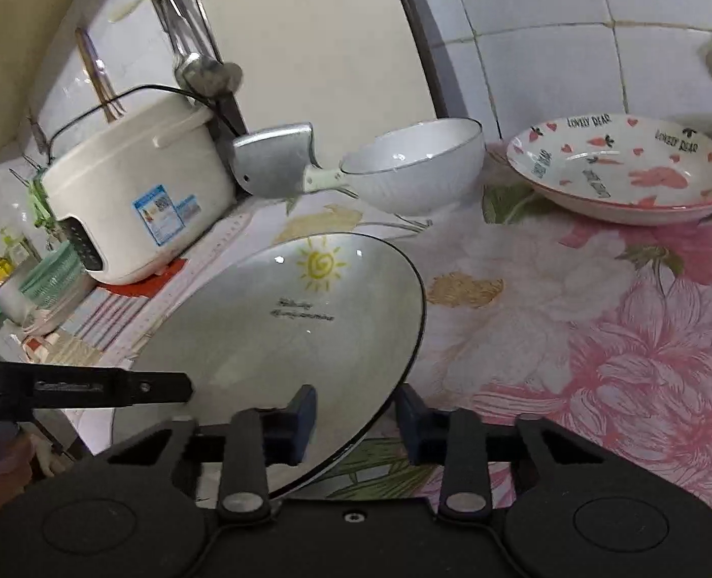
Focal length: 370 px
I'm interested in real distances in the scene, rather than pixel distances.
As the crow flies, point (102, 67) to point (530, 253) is 32.8 inches.
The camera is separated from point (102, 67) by 21.3 inches.
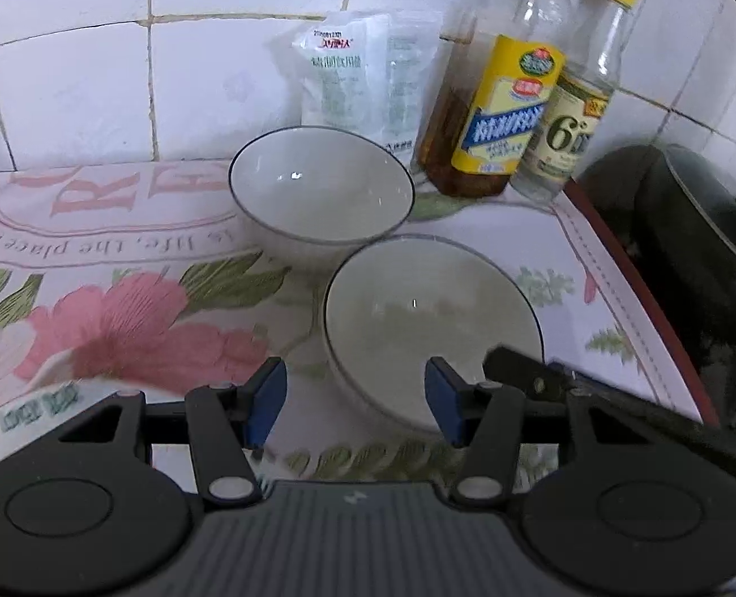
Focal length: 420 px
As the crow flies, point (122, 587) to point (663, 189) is 19.4 inches.
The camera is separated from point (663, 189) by 14.0 inches.
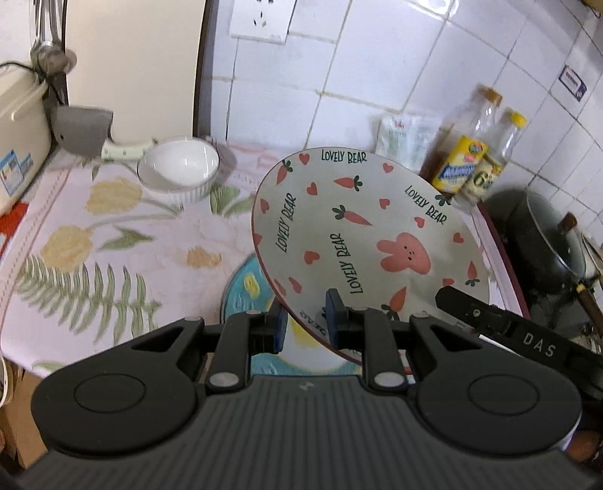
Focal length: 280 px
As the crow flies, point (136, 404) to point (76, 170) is 19.6 inches.
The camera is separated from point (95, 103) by 13.6 inches.
